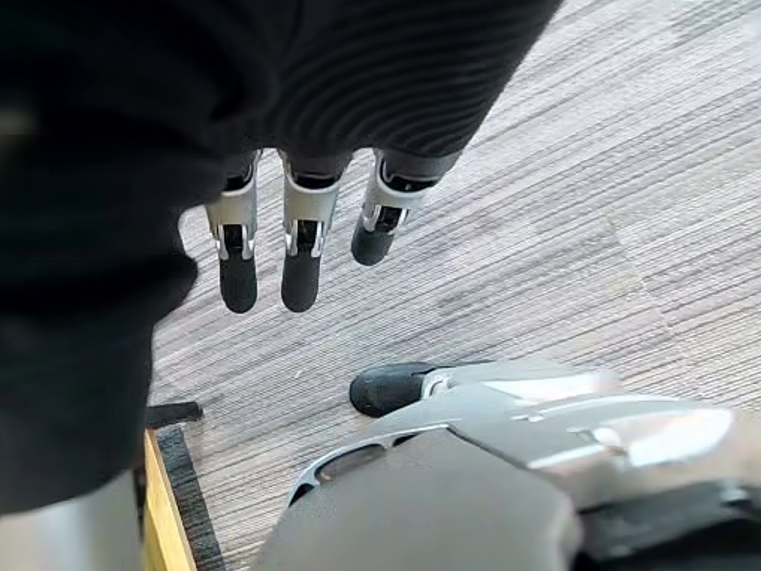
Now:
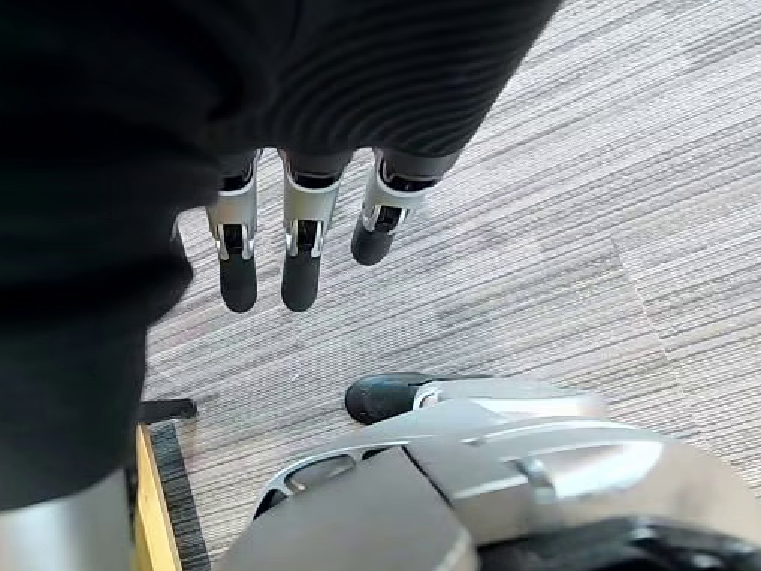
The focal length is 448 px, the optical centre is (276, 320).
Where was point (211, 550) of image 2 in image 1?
[225, 552]
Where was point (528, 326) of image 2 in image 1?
[528, 309]
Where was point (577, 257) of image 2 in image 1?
[573, 238]
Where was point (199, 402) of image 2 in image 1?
[205, 405]
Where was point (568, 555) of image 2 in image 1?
moved
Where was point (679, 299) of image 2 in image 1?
[678, 273]
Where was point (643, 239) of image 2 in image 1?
[639, 215]
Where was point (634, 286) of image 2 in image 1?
[632, 262]
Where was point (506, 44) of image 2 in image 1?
on the gripper
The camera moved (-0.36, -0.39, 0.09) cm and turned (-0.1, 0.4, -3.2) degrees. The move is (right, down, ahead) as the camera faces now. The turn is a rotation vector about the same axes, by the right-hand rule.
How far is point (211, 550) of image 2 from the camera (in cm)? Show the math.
Match in image 1: (225, 552)
Lens distortion: small
Corrected for the turn = (225, 552) rotated by (0.1, -0.4, 3.2) degrees = (209, 548)
Parallax in x = 209 - 211 = -2 px, too small to triangulate
Estimated depth ≈ 57.6 cm
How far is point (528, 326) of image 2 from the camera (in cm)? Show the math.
Match in image 1: (528, 309)
Lens distortion: small
Corrected for the turn = (528, 309) rotated by (0.1, -0.4, 3.2) degrees = (524, 322)
Parallax in x = 524 - 528 = -4 px, too small to triangulate
Estimated depth ≈ 47.9 cm
